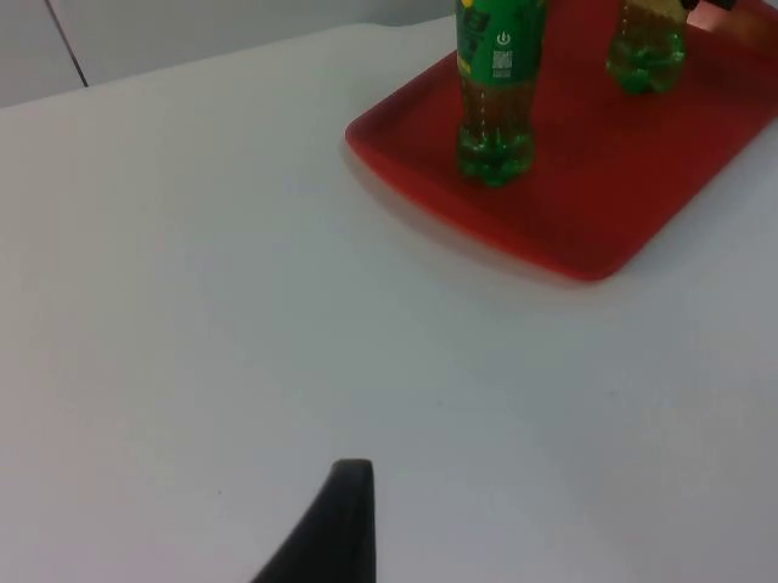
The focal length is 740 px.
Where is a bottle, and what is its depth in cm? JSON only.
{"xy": [499, 30], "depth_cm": 46.7}
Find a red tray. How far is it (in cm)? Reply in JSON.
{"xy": [623, 160], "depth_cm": 58.5}
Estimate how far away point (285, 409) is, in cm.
46.6
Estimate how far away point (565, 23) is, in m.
0.715
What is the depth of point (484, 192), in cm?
57.3
